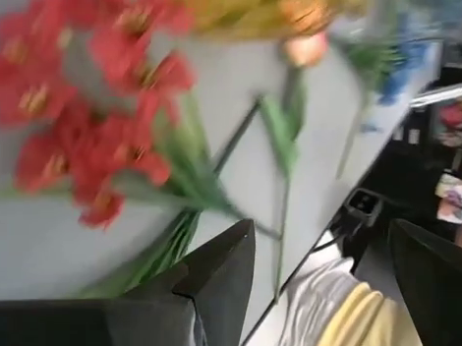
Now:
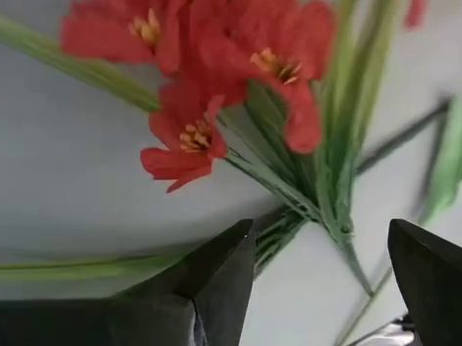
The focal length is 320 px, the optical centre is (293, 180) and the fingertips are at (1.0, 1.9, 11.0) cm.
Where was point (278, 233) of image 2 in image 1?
[184, 227]
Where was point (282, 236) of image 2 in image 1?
[188, 228]
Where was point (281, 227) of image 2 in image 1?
[185, 222]
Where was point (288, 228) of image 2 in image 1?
[189, 221]
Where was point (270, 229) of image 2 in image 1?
[178, 227]
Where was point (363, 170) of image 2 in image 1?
[220, 169]
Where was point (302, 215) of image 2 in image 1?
[193, 210]
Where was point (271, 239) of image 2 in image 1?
[181, 233]
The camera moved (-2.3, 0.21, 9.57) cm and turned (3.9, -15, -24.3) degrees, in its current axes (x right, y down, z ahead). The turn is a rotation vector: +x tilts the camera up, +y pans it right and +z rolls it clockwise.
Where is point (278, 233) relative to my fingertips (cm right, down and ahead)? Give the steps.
Match in image 1: (184, 227)
Lens distortion: small
Corrected for the turn = (184, 227) rotated by (-3.9, 15, 24.3) degrees = (255, 216)
Disparity in x = 255 - 278 = -23 px
Pixels from centre = 255 - 293 = -38 px
Depth = (focal length * move right - pixels from centre * move ahead) / disparity = (320 * (-2.3) - (-38) * 9.57) / (-23) = (-736 - (-363.66)) / (-23) = -372.34 / (-23) = 16.2 cm
Right of the camera = (x - centre x) * depth / focal length = (278 - 293) * 16.2 / 320 = -0.8 cm
Down from the camera = (y - centre y) * depth / focal length = (233 - 180) * 16.2 / 320 = 2.7 cm
From the fingertips = (right, down, depth) - fingertips = (-0.8, 2.7, 16.2) - (1.0, 1.9, 11.0) = (-1.8, 0.8, 5.2) cm
Between the fingers? no
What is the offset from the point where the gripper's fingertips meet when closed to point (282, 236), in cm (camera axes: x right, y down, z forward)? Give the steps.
Match in image 1: (188, 228)
Lens distortion: small
Corrected for the turn = (188, 228) rotated by (-3.9, 15, 24.3) degrees = (258, 218)
Disparity in x = 258 - 282 = -24 px
Pixels from centre = 258 - 293 = -35 px
Depth = (focal length * move right - pixels from centre * move ahead) / disparity = (320 * (-2.3) - (-35) * 9.57) / (-24) = (-736 - (-334.95)) / (-24) = -401.05 / (-24) = 16.7 cm
Right of the camera = (x - centre x) * depth / focal length = (282 - 293) * 16.7 / 320 = -0.6 cm
Down from the camera = (y - centre y) * depth / focal length = (236 - 180) * 16.7 / 320 = 2.9 cm
From the fingertips = (right, down, depth) - fingertips = (-0.6, 2.9, 16.7) - (1.0, 1.9, 11.0) = (-1.6, 1.0, 5.7) cm
Between the fingers? no
